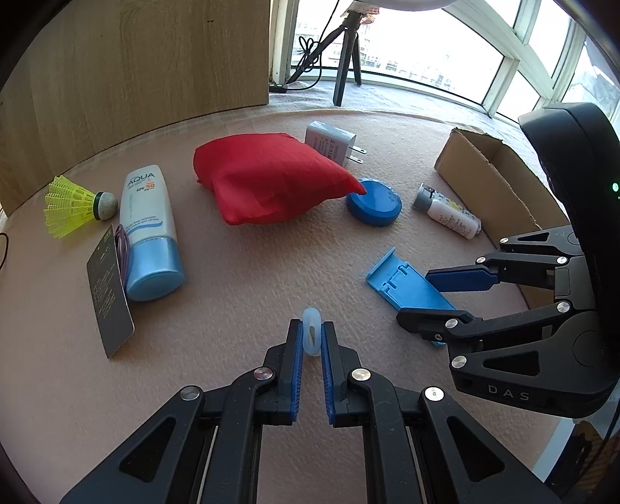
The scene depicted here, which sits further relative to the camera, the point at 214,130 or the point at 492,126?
the point at 492,126

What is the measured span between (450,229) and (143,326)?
27.5cm

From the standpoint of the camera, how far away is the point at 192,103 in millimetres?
251

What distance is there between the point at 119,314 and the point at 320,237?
0.15m

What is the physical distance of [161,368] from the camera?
0.381ft

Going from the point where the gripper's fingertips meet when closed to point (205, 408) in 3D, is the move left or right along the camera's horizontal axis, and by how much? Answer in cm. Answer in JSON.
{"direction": "left", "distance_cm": 3.4}

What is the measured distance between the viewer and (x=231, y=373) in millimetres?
123

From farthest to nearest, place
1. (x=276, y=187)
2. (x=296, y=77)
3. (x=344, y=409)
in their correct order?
1. (x=296, y=77)
2. (x=276, y=187)
3. (x=344, y=409)

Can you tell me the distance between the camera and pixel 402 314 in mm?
145

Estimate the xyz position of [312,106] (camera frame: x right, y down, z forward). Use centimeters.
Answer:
(0.1, -24.5, 31.2)

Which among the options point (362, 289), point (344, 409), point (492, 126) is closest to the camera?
point (344, 409)

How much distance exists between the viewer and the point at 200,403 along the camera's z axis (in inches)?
2.33

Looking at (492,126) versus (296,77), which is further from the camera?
(492,126)

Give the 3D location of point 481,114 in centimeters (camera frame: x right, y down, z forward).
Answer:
(64.4, -56.8, 59.9)

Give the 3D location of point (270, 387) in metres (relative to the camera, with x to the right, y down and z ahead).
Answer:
(-0.014, 0.042, 0.073)

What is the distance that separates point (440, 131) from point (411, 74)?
12.93 inches

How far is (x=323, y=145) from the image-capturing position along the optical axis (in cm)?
21.6

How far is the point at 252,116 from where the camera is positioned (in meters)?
0.28

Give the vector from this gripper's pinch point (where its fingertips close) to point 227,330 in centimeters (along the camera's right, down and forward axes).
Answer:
(-5.2, 0.5, 0.6)

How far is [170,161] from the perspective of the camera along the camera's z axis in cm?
21.1

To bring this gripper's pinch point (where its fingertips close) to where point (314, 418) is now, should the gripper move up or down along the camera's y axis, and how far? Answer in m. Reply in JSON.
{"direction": "down", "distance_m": 0.053}

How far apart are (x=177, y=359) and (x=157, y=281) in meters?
0.05

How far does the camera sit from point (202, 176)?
168 mm

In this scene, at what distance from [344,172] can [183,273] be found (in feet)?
0.42

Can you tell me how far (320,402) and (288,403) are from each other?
66 millimetres

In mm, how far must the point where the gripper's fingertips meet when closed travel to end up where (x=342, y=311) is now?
31

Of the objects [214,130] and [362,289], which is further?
[214,130]
